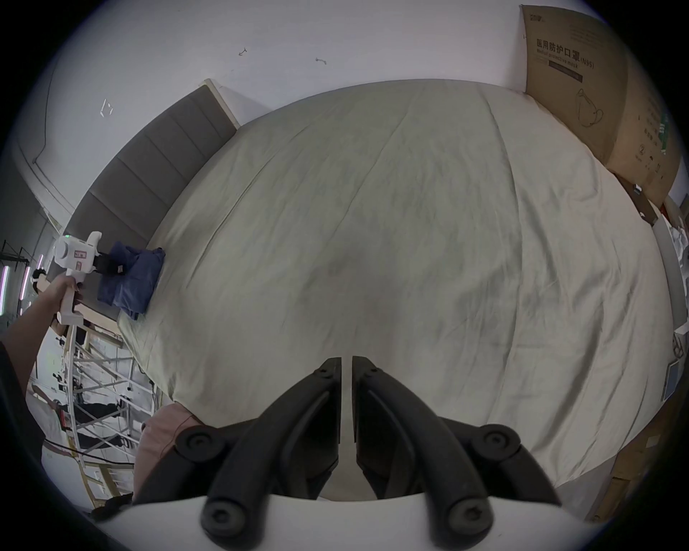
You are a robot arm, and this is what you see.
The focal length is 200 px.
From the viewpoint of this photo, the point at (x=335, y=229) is 25.7 centimeters away.
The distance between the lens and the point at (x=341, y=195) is 28.4 centimeters.
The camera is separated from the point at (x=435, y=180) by 25.0 centimeters.
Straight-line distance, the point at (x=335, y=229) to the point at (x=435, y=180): 15.9 centimeters.
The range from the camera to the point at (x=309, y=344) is 19.8 centimeters.
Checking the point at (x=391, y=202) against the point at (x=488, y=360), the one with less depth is the point at (x=488, y=360).
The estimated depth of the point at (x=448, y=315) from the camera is 17.3 centimeters.
